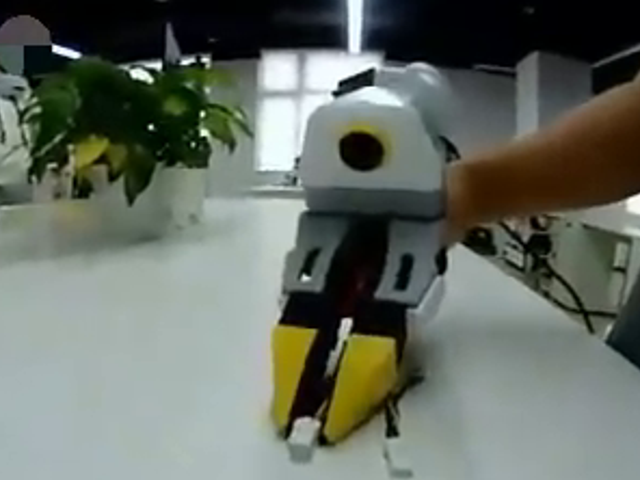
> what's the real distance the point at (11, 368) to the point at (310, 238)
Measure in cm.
They're about 19.4 centimetres apart.
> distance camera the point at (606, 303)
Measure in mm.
3202 millimetres.
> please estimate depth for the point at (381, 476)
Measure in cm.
Looks like 15.1 centimetres.
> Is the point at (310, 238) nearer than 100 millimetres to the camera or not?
No.
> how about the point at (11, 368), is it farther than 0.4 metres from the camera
No.
